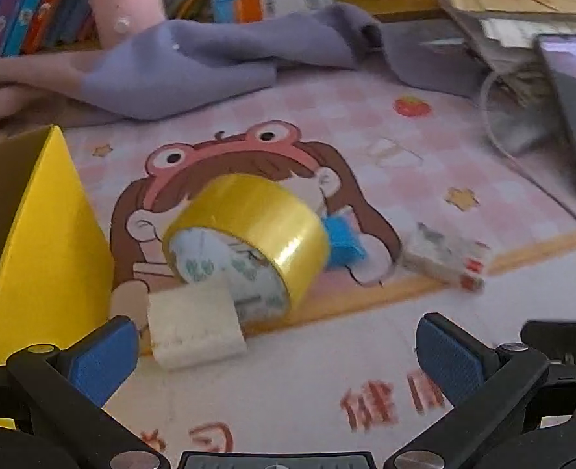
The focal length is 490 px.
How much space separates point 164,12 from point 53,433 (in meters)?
0.528

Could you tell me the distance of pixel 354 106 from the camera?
449mm

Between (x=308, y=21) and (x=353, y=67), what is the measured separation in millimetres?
70

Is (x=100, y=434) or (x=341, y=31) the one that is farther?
(x=341, y=31)

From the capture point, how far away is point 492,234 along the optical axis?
319 millimetres

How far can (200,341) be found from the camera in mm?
250

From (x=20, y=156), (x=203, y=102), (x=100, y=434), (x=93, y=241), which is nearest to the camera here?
(x=100, y=434)

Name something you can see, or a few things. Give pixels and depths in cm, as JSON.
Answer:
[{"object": "yellow tape roll", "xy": [252, 242], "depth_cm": 22.9}, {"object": "small printed carton", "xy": [449, 255], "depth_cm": 29.1}, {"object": "yellow cardboard box", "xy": [44, 237], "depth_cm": 21.3}]

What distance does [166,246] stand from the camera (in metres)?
0.267

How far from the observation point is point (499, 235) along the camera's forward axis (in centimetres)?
31.7

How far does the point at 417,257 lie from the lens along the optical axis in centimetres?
29.6

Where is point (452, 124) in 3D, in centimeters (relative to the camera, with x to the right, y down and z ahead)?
(15.1, -9.9, 41.7)

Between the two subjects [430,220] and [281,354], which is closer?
[281,354]

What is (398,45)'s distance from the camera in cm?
46.9

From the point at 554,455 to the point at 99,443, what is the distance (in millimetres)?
67

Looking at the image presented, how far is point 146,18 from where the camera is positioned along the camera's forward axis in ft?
1.562

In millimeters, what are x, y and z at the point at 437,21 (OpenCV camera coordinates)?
(188, -264, 544)

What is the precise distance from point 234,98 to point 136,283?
241 mm
